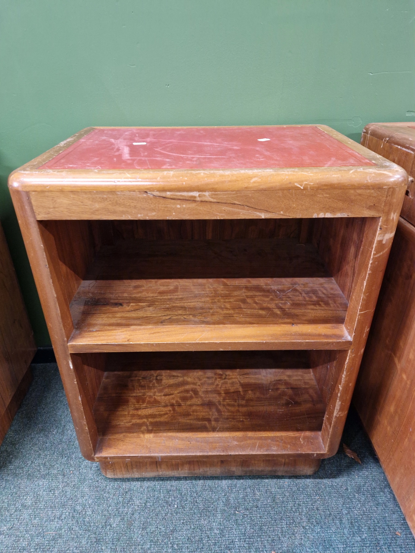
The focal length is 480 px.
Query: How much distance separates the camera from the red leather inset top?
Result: 785mm.
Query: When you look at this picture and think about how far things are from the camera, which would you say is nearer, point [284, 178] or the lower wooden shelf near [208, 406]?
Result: Point [284, 178].
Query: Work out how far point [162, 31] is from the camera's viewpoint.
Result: 906mm.
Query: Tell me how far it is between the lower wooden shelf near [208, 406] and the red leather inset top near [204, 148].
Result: 516mm.
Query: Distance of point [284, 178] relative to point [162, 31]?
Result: 454mm.
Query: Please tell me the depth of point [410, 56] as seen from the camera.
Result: 937mm.
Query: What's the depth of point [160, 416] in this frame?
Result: 963mm.
